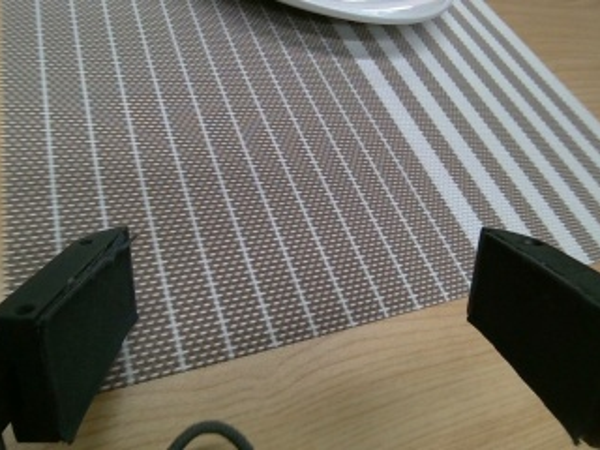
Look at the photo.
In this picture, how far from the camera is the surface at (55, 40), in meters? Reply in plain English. The camera sees the surface at (55, 40) at a depth of 0.145 m.
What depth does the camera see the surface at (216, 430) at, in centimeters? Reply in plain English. The camera sees the surface at (216, 430) at a depth of 9.5 cm.
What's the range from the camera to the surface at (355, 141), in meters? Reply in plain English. The depth of the surface at (355, 141) is 0.170 m.
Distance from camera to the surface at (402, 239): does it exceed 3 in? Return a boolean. true
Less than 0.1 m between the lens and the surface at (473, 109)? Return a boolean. false
